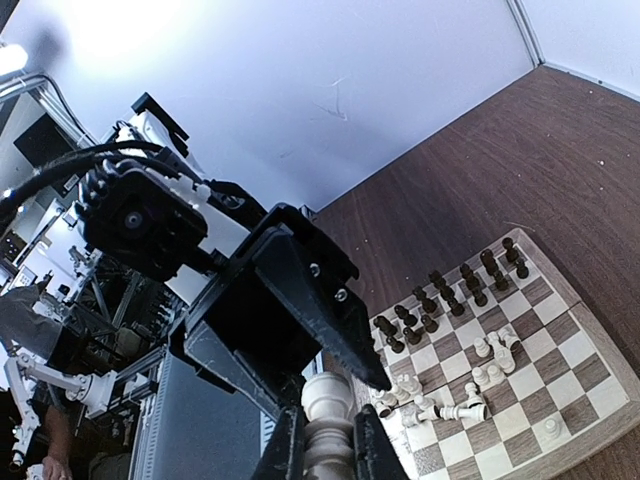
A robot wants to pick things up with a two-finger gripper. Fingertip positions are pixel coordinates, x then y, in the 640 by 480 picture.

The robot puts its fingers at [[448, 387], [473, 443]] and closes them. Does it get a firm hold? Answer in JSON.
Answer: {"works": true}

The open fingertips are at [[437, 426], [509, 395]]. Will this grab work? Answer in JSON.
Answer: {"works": false, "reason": "slips"}

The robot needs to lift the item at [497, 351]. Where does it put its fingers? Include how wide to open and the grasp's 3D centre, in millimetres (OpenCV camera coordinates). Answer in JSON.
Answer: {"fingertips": [[447, 389], [499, 435]], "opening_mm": 81, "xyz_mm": [148, 175, 289]}

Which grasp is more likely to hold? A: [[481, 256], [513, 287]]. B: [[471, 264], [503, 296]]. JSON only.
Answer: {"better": "A", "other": "blocked"}

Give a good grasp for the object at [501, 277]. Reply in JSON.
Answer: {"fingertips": [[485, 278], [503, 260]]}

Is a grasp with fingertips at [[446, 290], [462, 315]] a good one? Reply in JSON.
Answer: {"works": false, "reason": "finger_hits_object"}

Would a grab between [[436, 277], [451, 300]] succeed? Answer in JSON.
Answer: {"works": true}

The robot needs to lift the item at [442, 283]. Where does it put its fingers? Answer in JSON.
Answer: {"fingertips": [[435, 296], [453, 285]]}

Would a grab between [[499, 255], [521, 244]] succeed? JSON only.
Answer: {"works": true}

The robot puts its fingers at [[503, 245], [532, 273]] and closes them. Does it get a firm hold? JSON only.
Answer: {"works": true}

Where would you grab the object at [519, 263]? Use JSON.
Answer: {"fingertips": [[500, 239], [533, 281]]}

